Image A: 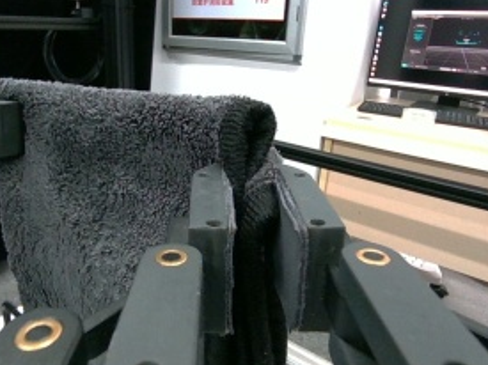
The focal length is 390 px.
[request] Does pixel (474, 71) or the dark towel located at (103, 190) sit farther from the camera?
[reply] Pixel (474, 71) is the more distant one.
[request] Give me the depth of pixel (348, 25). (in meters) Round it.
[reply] It's 1.4 m away.
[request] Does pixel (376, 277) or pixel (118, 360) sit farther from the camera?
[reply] Pixel (376, 277) is further.
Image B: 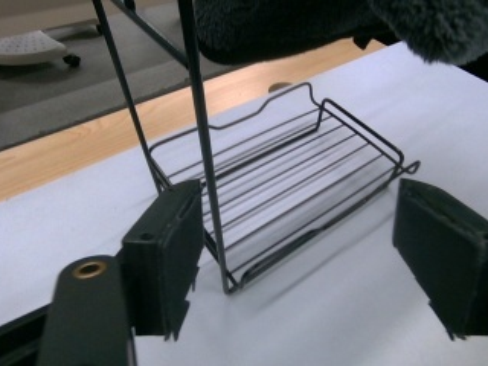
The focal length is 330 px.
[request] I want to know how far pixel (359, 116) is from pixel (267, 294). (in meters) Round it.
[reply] Estimated: 0.3 m.
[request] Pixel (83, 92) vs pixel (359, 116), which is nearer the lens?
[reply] Pixel (359, 116) is closest.
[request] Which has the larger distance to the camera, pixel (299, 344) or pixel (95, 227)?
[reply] Pixel (95, 227) is farther.
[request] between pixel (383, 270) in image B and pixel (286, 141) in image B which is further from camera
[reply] The farther one is pixel (286, 141) in image B.
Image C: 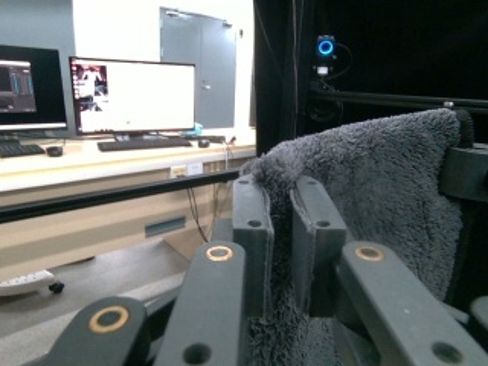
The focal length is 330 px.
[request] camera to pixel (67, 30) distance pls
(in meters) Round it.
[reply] Estimated at 1.7 m.
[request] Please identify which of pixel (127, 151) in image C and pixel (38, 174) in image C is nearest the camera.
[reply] pixel (38, 174) in image C
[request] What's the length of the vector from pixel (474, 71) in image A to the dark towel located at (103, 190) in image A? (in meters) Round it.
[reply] Best guess: 1.6 m.
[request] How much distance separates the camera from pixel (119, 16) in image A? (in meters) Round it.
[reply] It's roughly 1.3 m from the lens.
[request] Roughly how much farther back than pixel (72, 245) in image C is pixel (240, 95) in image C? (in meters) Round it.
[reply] 3.9 m behind.
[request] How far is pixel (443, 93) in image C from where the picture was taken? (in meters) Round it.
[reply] Maybe 1.1 m.
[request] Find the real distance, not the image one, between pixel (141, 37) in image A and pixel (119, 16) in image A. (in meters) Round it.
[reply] That's roughly 0.1 m.
